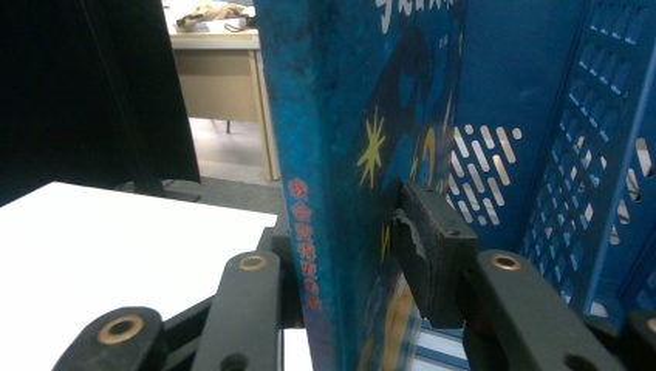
1. Report the point-to-point distance between the rack wall @ (571, 155) and the upright blue book @ (364, 132).
180 mm.
2. delta depth the rack wall @ (571, 155) vs the upright blue book @ (364, 132)?
126 mm.
3. The spot at (557, 326) from the spot at (90, 141), distance?
1562 mm.
4. how far away is the spot at (205, 163) from the spot at (251, 115)
553 mm.
5. What's the camera's distance to the spot at (251, 115)?
1639 mm.
